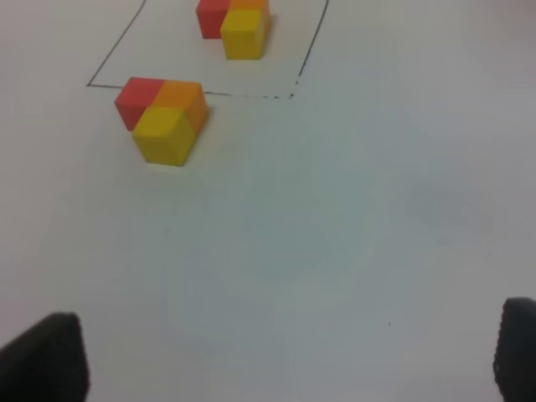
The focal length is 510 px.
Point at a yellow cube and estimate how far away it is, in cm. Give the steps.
Pixel: (243, 28)
Opposite edges: (221, 34), (265, 34)
Apparent span = 265 - 221 = 44 px
True span ≈ 5.2 cm
Distance from the camera = focal length · true span / apparent span = 510 · 5.2 / 44 = 60.3 cm
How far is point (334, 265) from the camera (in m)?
0.414
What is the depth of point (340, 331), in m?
0.379
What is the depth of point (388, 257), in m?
0.413
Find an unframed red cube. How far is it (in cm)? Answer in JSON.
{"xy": [138, 94], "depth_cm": 51.4}
